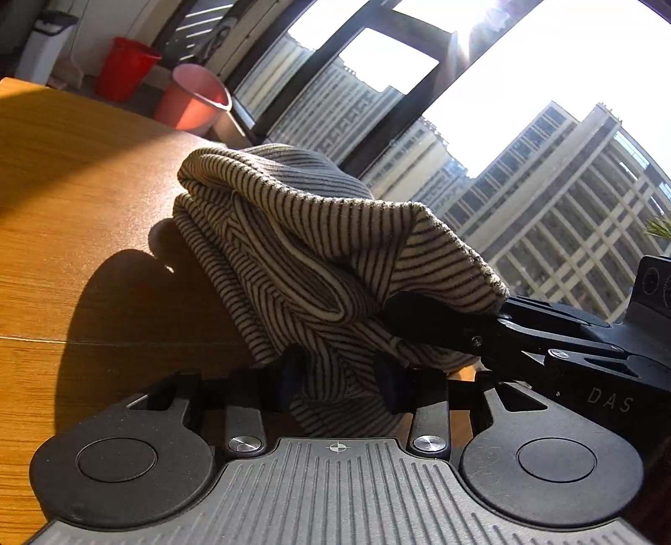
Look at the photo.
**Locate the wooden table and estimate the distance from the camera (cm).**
(84, 210), 13.6 centimetres

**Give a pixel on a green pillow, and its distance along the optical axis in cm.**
I can't find the green pillow in this picture.

